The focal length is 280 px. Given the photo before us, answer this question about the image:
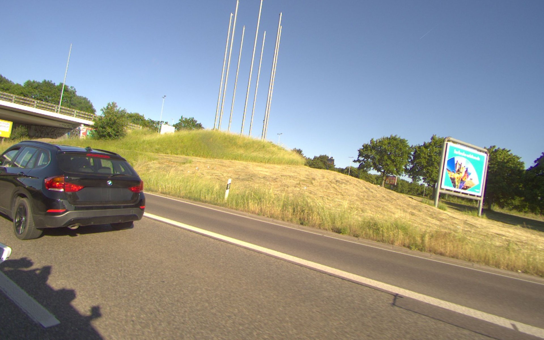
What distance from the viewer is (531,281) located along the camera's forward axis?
6.79 meters

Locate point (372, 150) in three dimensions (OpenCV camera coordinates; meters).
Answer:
(23.98, -6.32, 67.84)

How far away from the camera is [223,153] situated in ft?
98.2

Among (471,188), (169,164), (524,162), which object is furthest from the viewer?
(524,162)

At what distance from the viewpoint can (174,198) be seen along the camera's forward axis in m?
12.3

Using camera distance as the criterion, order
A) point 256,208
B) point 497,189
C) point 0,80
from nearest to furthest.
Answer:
1. point 256,208
2. point 497,189
3. point 0,80

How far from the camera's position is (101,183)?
3904 millimetres

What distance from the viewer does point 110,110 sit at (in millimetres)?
39115

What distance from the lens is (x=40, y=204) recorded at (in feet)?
13.9

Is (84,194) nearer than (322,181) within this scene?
Yes

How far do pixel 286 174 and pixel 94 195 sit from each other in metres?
20.1

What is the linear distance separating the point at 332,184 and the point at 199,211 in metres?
15.5

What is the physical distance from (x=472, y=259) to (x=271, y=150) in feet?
93.6

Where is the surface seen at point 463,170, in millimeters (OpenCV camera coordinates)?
(22191, -789, 32548)

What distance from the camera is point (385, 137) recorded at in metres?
69.6

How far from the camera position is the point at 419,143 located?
67508mm

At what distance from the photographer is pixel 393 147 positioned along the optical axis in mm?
63914

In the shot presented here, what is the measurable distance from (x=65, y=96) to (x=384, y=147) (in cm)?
7427

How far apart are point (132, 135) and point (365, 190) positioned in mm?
34769

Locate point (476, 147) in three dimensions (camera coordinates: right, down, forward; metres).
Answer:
(24.27, -3.44, 33.34)

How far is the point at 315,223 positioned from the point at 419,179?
62934 millimetres

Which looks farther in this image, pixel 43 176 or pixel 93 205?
pixel 43 176

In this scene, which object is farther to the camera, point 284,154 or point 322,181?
point 284,154
